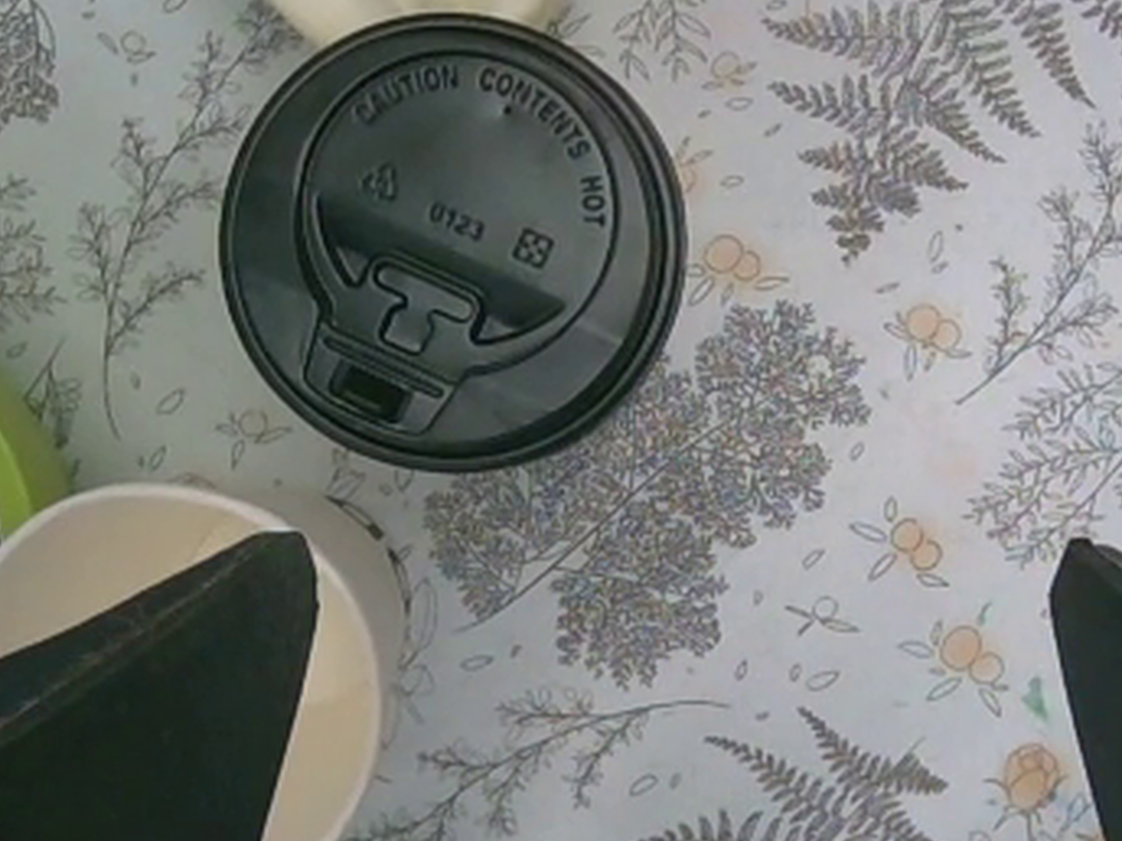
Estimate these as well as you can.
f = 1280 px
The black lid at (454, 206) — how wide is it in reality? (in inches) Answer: Around 3.4 inches
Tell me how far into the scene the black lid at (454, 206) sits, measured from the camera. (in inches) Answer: Around 9.5 inches
